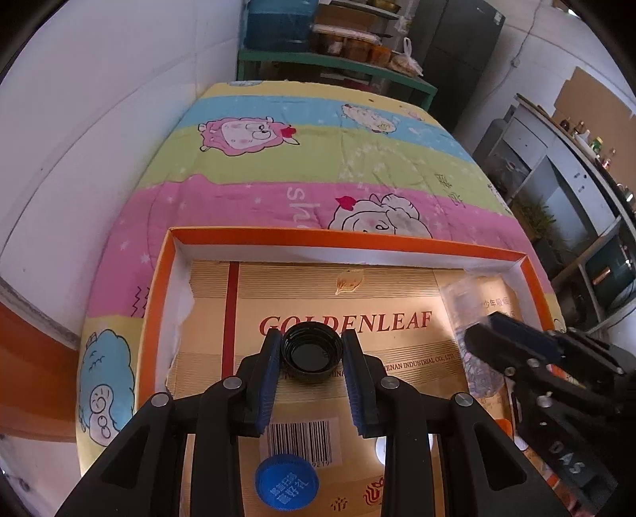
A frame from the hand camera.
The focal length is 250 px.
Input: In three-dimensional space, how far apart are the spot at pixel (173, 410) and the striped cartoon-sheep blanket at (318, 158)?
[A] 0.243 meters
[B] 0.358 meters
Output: A
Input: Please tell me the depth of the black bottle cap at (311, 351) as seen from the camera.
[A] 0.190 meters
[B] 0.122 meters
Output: B
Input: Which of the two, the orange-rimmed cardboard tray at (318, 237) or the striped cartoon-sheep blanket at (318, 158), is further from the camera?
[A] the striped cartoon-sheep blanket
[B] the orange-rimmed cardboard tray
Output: A
